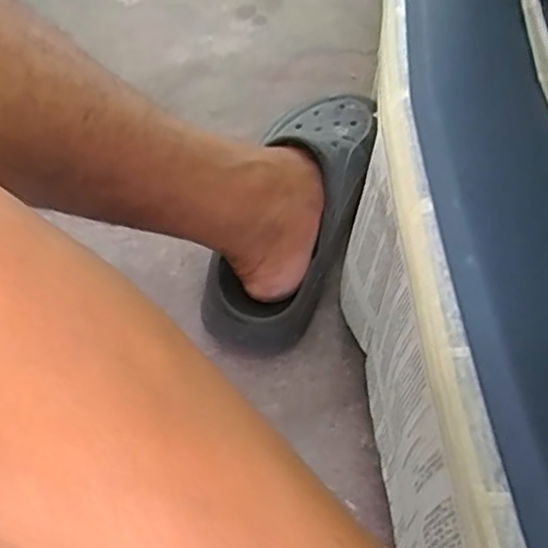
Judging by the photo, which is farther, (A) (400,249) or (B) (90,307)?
(A) (400,249)

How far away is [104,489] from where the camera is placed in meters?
0.17

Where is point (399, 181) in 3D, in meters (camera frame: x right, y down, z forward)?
(0.075, -0.054, 0.395)

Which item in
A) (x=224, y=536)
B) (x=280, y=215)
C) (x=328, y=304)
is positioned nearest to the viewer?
(x=224, y=536)

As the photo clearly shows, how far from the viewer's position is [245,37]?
2.602 feet

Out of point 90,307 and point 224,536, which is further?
point 90,307

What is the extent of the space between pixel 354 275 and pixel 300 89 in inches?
13.02

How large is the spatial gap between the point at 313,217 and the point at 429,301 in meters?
0.21

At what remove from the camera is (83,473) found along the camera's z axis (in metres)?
0.17

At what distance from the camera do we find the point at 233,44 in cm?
78.7

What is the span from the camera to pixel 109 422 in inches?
6.69

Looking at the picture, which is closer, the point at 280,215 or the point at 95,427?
the point at 95,427

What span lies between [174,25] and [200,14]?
3.5 centimetres

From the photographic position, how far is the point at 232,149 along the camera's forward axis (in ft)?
1.65

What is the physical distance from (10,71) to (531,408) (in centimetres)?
33.7

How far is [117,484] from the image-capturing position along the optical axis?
0.17m

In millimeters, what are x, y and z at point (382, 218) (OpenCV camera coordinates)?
(69, -33, 420)

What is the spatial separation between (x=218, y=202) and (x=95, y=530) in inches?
13.40

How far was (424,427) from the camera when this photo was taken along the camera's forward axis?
324 mm

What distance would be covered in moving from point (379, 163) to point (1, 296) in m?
0.29

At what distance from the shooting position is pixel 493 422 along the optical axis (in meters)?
0.28

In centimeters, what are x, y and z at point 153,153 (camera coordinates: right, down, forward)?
(-8.1, -8.0, 45.6)

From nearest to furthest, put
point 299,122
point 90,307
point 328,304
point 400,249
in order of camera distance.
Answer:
1. point 90,307
2. point 400,249
3. point 328,304
4. point 299,122
